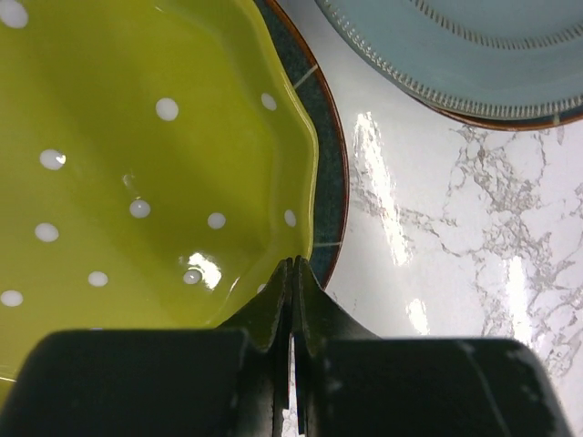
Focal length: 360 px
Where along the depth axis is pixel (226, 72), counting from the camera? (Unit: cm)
13.7 cm

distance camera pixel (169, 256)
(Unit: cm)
16.9 cm

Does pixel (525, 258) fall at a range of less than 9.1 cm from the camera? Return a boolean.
false

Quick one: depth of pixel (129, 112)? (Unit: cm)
14.2 cm

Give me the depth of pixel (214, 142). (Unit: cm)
14.9 cm

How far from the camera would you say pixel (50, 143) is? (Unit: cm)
14.3 cm

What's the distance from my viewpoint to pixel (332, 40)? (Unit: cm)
15.5 cm

